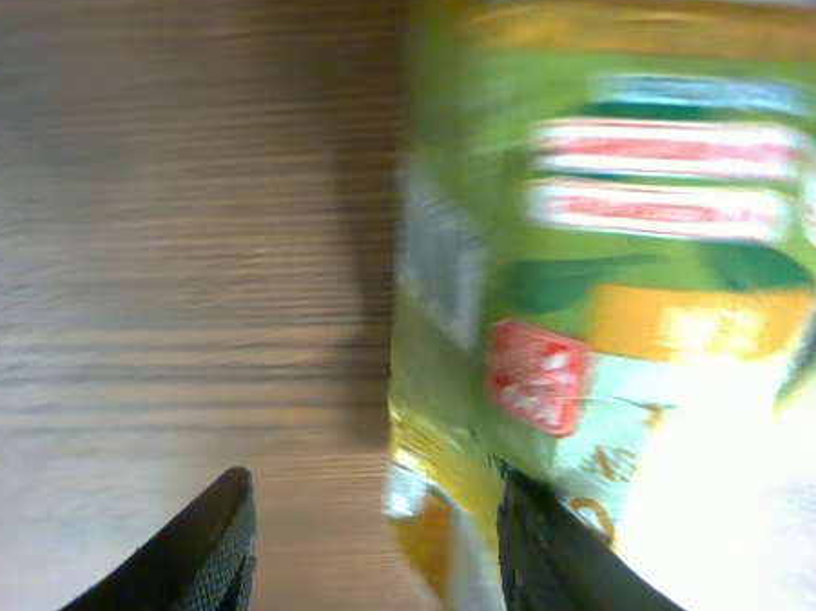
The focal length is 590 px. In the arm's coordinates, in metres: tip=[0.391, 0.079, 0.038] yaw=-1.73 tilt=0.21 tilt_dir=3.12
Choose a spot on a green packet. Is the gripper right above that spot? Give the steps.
Green packet: pixel (677, 156)
Spot straight below the gripper: (369, 312)
Gap right in the picture ≈ 0.038 m
Gap up in the picture ≈ 0.053 m
Picture right, in the arm's axes = (cos(yaw), sin(yaw)) = (cos(-1.73), sin(-1.73)) = (-0.159, -0.987)
Picture up, in the arm's axes = (-sin(yaw), cos(yaw)) = (0.987, -0.159)
Move = gap right * picture right + gap up * picture up = 0.038 * (-0.159, -0.987) + 0.053 * (0.987, -0.159) = (0.046, -0.046) m
Goal = tip + move = (0.391, 0.079) + (0.046, -0.046) = (0.437, 0.033) m
Distance to move = sqrt(0.046^2 + (-0.046)^2) = 0.065 m
Lined up (within 0.02 m)? 0.065 >= 0.02, so no
